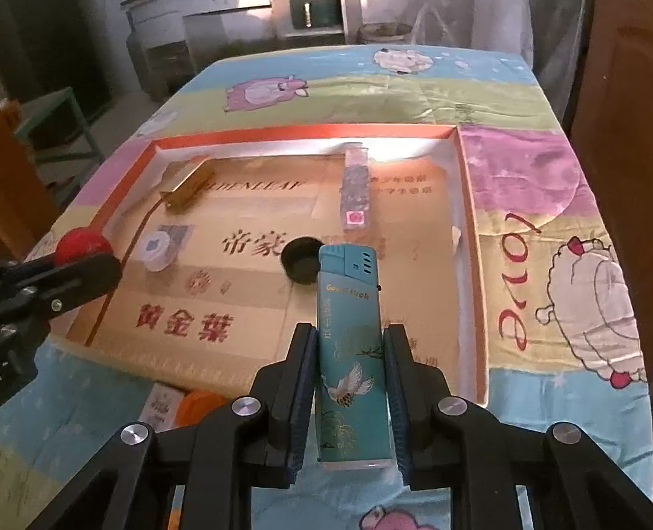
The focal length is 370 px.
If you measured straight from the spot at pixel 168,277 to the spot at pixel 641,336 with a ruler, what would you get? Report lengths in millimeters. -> Approximately 701 mm.
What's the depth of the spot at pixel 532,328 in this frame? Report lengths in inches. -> Approximately 8 in.
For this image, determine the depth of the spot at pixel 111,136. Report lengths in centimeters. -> Approximately 195 cm.
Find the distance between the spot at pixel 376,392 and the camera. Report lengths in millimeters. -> Approximately 111 mm.
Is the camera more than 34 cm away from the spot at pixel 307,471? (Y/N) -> N.
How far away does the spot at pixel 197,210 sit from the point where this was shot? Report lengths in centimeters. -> Approximately 30 cm.
